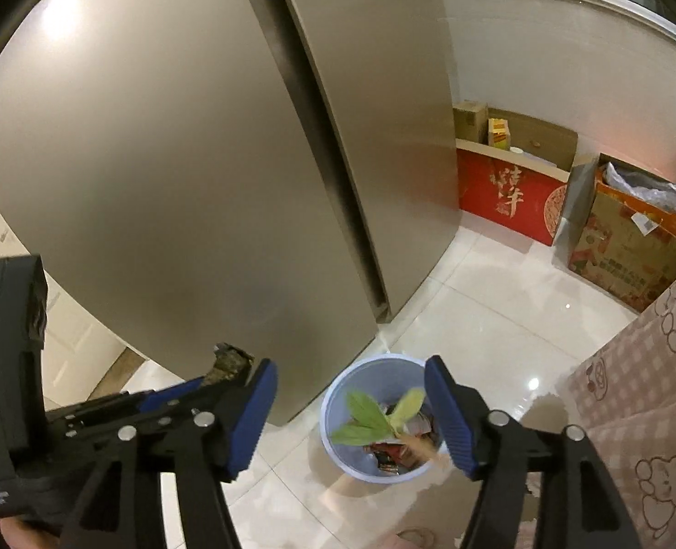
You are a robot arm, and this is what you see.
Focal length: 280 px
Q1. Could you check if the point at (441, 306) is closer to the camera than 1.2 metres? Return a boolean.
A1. true

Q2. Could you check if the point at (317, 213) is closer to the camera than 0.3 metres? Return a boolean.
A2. false

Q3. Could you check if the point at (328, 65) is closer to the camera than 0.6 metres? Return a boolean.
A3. true

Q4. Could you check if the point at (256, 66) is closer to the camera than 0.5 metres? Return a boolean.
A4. true

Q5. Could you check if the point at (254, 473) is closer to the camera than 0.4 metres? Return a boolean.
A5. false

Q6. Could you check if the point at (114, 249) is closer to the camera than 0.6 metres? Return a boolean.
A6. true

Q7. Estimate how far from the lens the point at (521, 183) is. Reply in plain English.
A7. It's 0.777 metres away.

